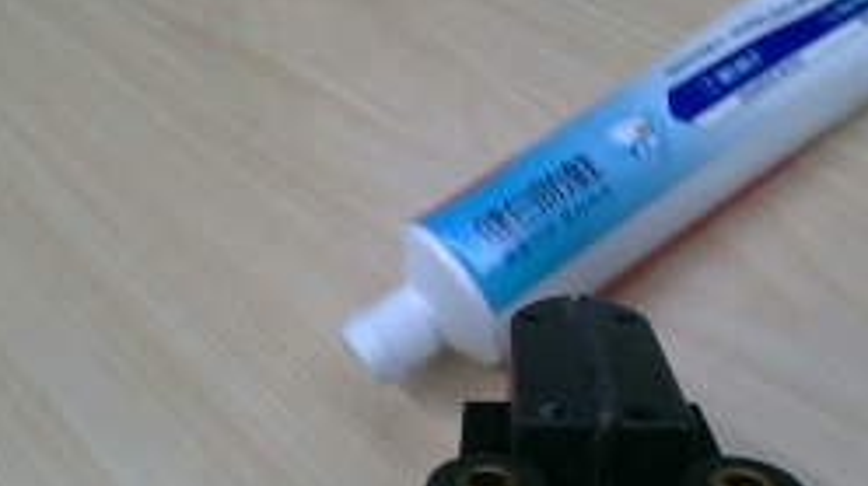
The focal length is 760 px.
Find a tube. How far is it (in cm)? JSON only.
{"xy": [544, 229], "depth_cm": 16.4}
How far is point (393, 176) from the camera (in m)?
0.22
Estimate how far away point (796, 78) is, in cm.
18.8
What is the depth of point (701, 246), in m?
0.20
